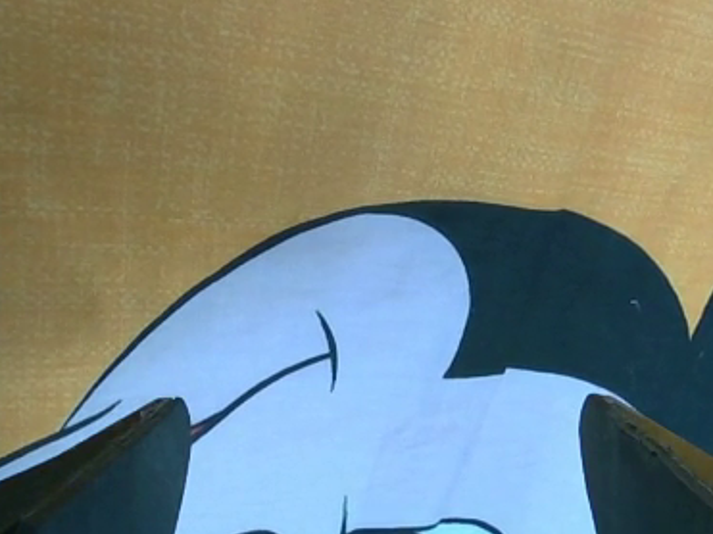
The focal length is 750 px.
The camera sees the spot at column 554, row 154 at a depth of 195 millimeters.
The camera sees the spot at column 504, row 404 at a depth of 230 millimeters.
The camera sees the spot at column 252, row 189 at a depth of 165 millimeters.
The camera sees the spot at column 660, row 289 at a depth of 238 millimeters.
The camera sees the spot at column 91, row 527 at a depth of 99 millimeters.
The camera sees the spot at column 623, row 231 at a depth of 219 millimeters.
In the real scene, the spot at column 504, row 404 and the spot at column 91, row 527 are separated by 155 millimeters, point to point.
